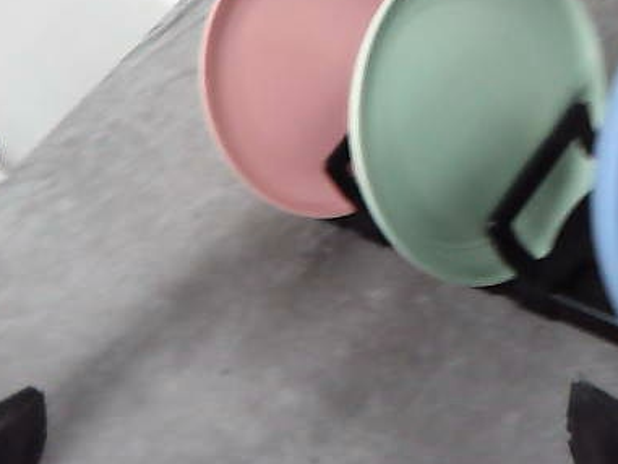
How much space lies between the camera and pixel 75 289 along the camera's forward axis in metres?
0.689

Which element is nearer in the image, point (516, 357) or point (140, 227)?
point (516, 357)

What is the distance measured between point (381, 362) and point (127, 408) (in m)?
0.212

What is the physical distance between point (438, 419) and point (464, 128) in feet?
0.574

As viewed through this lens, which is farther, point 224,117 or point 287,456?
point 224,117

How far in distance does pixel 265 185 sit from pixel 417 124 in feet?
0.459

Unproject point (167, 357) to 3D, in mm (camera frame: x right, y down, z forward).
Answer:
(-112, 100, 577)

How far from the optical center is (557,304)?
1.430ft

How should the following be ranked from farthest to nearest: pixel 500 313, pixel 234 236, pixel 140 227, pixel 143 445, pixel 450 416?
pixel 140 227 → pixel 234 236 → pixel 143 445 → pixel 500 313 → pixel 450 416

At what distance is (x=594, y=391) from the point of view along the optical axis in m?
0.117

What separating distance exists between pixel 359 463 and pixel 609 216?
0.728ft

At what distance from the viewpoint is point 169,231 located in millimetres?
677

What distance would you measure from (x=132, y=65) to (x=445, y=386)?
2.100 feet

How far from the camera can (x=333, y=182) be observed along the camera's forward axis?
53.5 centimetres

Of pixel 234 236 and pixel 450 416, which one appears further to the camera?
pixel 234 236

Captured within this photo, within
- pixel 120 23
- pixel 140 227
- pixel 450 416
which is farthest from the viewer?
pixel 120 23

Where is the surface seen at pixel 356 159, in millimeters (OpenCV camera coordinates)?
(25, -38, 380)

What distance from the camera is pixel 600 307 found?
1.391 feet

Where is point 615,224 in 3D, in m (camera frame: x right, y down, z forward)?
(0.126, -0.003, 0.302)

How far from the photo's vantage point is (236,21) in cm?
50.5

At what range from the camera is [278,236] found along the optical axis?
0.609m

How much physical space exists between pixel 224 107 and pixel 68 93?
1190mm

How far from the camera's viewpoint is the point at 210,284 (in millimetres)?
609
